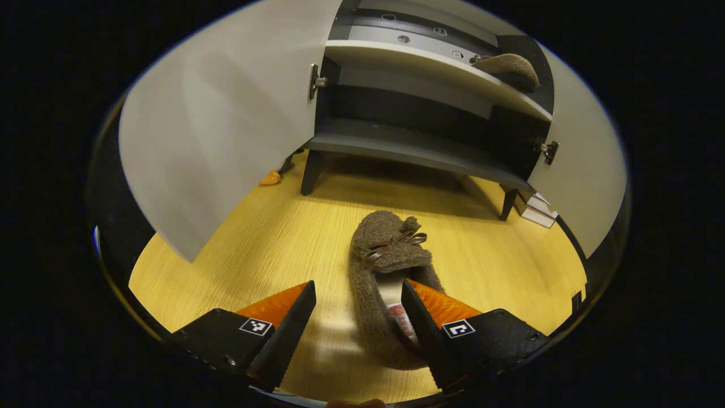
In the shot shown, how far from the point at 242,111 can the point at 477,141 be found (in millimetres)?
579

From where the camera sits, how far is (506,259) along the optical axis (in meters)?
0.238

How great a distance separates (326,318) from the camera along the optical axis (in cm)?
15.4

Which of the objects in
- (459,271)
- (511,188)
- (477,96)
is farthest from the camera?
(477,96)

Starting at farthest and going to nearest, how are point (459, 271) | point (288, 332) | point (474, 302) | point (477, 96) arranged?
point (477, 96)
point (459, 271)
point (474, 302)
point (288, 332)

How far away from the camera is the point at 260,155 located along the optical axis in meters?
0.135

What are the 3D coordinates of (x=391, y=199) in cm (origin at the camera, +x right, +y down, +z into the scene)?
(5.5, -1.6, 34.0)

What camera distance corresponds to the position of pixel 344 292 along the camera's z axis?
183mm

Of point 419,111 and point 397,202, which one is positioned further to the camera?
point 419,111

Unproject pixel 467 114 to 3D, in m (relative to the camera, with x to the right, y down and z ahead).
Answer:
(0.302, -0.301, 0.395)

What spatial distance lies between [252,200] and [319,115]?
0.717ft

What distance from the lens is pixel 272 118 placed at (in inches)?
5.19

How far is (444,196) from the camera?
37.1cm

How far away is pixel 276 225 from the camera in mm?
246

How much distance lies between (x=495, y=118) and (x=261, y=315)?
0.664 metres

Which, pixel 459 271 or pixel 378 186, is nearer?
pixel 459 271

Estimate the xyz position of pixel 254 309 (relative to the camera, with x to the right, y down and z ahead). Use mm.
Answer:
(-70, 76, 84)

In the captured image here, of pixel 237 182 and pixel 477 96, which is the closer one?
pixel 237 182

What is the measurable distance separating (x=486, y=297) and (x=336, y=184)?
346 millimetres

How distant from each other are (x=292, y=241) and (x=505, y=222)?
44.0cm

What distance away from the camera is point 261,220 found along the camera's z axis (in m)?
0.247

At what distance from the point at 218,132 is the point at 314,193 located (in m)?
0.243

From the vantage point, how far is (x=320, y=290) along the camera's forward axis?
18.0cm
